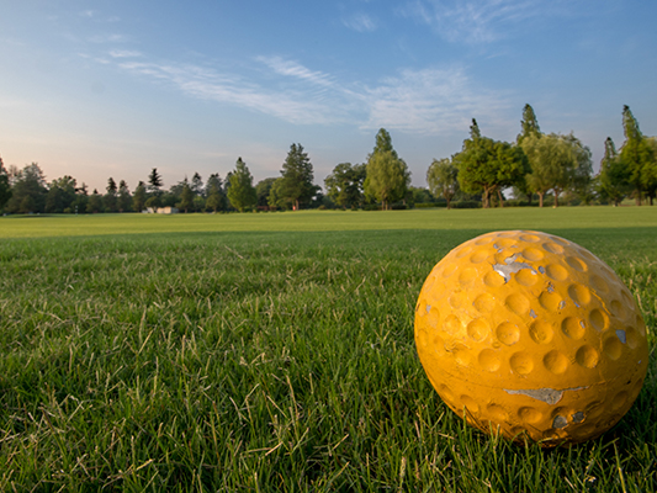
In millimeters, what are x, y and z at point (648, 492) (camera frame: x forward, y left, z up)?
(1247, -903, -701)

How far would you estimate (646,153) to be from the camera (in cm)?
6456

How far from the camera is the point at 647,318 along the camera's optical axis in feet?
9.81

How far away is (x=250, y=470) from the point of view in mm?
1249

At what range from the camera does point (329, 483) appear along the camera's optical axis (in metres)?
1.22

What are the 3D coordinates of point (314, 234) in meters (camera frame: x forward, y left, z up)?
(13.07, 0.49, 0.37)

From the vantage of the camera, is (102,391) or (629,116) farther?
(629,116)

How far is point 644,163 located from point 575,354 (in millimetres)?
79488

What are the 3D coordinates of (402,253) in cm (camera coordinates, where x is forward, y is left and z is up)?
(666, -115, -11)

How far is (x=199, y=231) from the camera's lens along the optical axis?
56.9 feet

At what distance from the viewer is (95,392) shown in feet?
5.54

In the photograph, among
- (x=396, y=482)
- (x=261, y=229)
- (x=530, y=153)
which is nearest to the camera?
(x=396, y=482)

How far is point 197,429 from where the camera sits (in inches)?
55.9

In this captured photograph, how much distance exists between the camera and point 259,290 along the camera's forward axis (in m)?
3.89

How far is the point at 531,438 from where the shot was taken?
1.52 meters

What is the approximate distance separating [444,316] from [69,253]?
234 inches

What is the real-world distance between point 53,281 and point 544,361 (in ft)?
15.0

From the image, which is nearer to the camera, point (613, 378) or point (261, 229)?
point (613, 378)

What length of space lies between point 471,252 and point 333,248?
5.27 m

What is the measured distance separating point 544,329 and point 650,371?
1.01 metres

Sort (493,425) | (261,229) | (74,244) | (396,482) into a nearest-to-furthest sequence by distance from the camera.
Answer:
(396,482), (493,425), (74,244), (261,229)

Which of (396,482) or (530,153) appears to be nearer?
(396,482)

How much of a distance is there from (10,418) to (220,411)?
834mm
